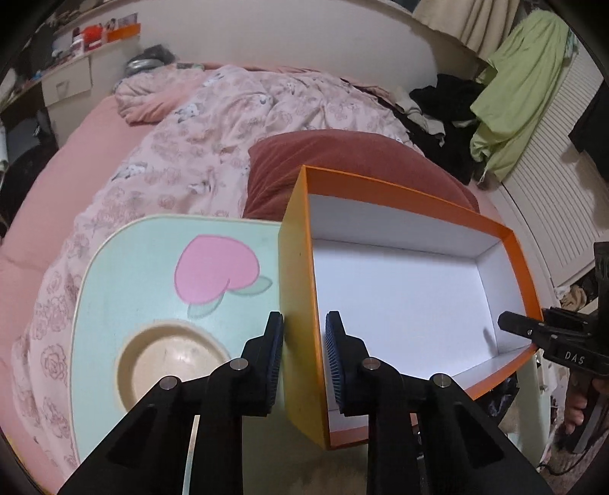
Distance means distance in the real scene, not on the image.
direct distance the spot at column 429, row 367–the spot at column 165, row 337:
0.19 meters
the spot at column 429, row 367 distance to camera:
0.14 meters
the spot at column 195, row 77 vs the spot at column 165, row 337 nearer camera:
the spot at column 165, row 337
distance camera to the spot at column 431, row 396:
0.06 meters
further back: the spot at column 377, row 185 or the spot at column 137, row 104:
the spot at column 137, row 104
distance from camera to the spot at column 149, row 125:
0.54 meters
